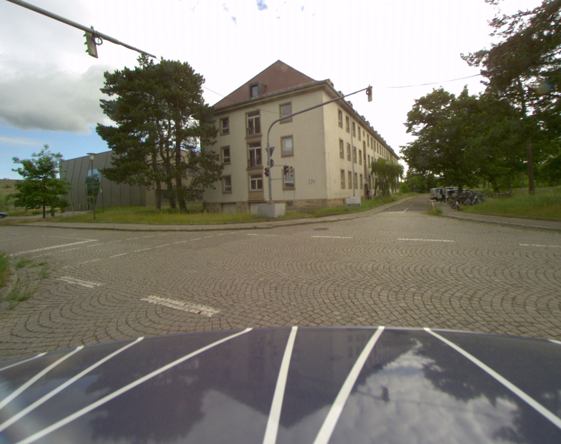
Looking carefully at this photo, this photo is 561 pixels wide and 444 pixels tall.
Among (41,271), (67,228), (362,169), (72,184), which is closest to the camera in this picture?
(41,271)

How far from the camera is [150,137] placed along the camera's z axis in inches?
1115

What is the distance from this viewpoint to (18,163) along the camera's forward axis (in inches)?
1052

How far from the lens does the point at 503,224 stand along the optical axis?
10843 mm

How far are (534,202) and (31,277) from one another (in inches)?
909

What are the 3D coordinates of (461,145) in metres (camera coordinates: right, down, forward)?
(17.42, -7.33, 22.99)

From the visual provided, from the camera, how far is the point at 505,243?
292 inches

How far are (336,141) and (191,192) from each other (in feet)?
52.2

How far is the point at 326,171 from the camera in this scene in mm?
24232

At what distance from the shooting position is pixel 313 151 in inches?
969

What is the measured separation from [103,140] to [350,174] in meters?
27.5

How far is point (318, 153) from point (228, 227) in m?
13.6

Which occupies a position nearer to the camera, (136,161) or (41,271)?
(41,271)

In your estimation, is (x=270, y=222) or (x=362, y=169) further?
(x=362, y=169)

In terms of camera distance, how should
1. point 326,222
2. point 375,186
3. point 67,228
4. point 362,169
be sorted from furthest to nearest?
point 375,186
point 362,169
point 67,228
point 326,222

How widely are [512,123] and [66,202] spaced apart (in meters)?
38.4

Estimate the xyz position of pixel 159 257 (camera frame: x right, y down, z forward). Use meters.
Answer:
(-3.48, 1.00, 7.86)

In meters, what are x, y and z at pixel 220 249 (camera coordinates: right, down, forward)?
(-1.93, 0.87, 8.60)

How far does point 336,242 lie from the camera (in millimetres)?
8738

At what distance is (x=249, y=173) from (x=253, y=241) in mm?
20125

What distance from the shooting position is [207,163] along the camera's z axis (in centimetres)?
2580

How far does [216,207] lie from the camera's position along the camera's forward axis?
3220 centimetres

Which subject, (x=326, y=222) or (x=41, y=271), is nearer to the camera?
(x=41, y=271)
